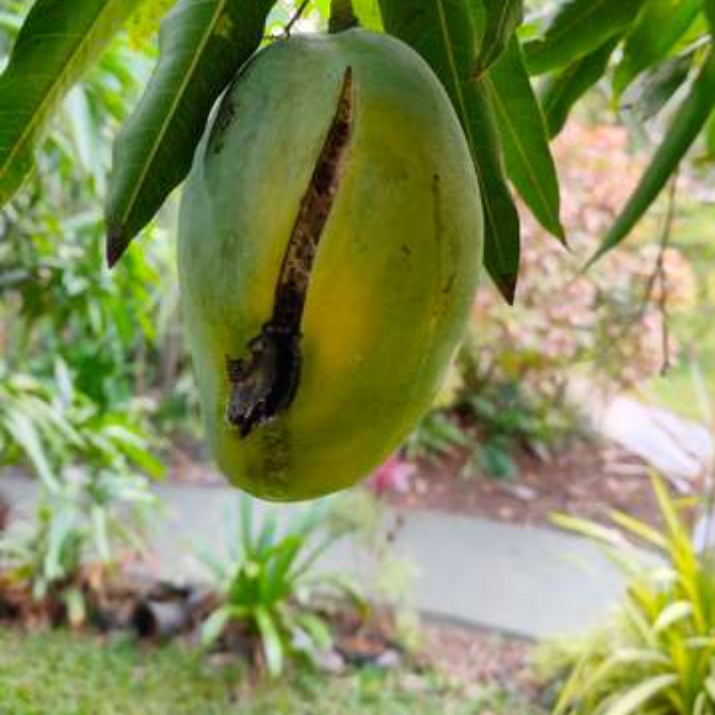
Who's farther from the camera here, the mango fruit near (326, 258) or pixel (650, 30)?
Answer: For the mango fruit near (326, 258) versus pixel (650, 30), the deeper object is pixel (650, 30).
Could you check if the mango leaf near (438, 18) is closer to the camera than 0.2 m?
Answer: no
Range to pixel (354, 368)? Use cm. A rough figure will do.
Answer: Measured from the camera, pixel (354, 368) is 44 cm away.
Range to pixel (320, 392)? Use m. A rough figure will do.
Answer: The distance from the camera to pixel (320, 392) is 0.44 m.
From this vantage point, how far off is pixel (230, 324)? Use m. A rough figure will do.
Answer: The camera is separated from pixel (230, 324) by 0.44 m.
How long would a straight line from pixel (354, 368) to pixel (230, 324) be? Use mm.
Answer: Pixel (230, 324) lies at a distance from pixel (354, 368) of about 35 mm.
